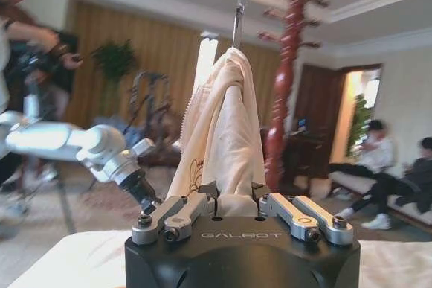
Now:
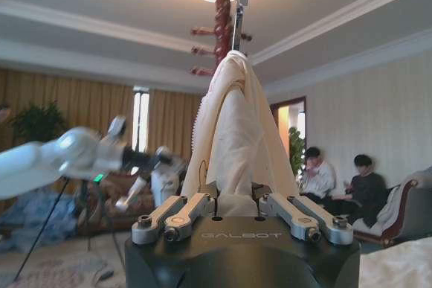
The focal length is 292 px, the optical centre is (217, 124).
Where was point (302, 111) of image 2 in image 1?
[376, 78]
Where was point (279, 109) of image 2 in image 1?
[350, 73]
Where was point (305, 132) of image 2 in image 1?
[375, 100]
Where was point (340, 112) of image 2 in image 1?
[419, 87]
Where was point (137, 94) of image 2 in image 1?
[206, 40]
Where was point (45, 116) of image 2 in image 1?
[120, 53]
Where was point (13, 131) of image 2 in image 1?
[93, 62]
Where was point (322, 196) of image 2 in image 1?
[377, 171]
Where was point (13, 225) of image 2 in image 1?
hidden
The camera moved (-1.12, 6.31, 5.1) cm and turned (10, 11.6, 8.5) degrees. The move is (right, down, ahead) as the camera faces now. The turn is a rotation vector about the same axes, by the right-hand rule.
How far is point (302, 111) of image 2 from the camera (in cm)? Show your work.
Match in image 1: (376, 78)
Lens distortion: small
Without the rotation = (376, 78) rotated by (-10, -11.6, -8.5) degrees = (300, 114)
Shift in y = 114 - 111 = 3 px, too small to triangulate
Estimated depth: about 501.4 cm
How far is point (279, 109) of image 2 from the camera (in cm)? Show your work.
Match in image 1: (350, 73)
Lens distortion: small
Without the rotation = (350, 73) rotated by (-10, -11.6, -8.5) degrees = (278, 113)
Shift in y = 113 - 109 = 4 px, too small to triangulate
Estimated depth: about 568.0 cm
